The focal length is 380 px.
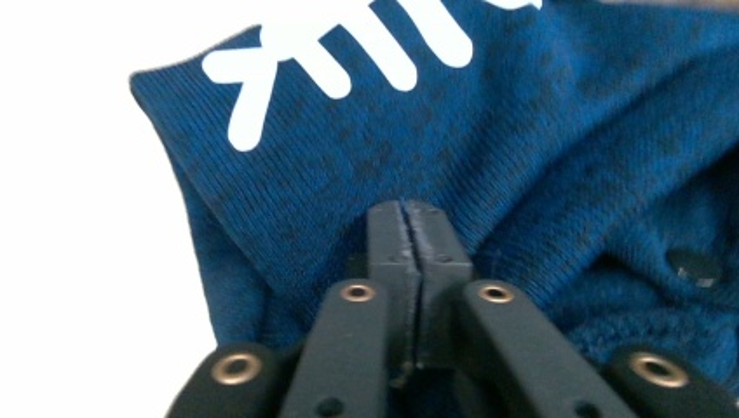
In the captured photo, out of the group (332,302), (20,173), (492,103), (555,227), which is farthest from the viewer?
(20,173)

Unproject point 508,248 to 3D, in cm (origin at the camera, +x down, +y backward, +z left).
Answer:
(1.1, -10.4, -3.8)

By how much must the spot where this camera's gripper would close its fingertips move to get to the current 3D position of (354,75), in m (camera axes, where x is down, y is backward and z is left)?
(-0.050, -0.006, 0.014)

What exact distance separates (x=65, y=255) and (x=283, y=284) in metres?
0.095

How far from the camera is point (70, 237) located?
139mm

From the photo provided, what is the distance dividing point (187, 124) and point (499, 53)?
10.4cm

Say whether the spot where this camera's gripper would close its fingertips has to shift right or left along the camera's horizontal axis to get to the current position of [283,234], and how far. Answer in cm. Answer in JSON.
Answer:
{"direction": "left", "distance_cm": 3.3}

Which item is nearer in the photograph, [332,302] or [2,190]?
[332,302]

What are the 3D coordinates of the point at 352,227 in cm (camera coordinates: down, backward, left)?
(0.5, -10.9, 0.5)

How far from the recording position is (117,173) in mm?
150

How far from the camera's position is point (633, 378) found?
53 mm

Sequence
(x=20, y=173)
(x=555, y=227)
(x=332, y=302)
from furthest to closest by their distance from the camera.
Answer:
(x=20, y=173), (x=555, y=227), (x=332, y=302)

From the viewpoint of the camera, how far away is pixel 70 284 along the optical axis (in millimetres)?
133

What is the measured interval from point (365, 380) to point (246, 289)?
63 millimetres

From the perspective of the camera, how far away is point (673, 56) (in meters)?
0.126

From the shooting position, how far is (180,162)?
10.2 centimetres

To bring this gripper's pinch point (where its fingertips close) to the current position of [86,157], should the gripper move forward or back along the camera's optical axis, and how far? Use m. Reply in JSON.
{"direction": "forward", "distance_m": 0.037}

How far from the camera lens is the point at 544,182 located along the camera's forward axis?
115mm

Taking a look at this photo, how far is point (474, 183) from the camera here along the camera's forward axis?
113mm

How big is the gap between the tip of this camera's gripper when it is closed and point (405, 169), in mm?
19

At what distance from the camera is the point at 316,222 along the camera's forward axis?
0.105 m

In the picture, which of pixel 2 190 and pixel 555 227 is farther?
pixel 2 190

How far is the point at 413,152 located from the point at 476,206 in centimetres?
2.5

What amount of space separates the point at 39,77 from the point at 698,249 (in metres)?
0.262

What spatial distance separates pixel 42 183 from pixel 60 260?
33mm

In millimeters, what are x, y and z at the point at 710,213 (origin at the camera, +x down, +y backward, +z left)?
(1, -125, -113)

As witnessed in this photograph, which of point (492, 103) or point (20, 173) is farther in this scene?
point (20, 173)
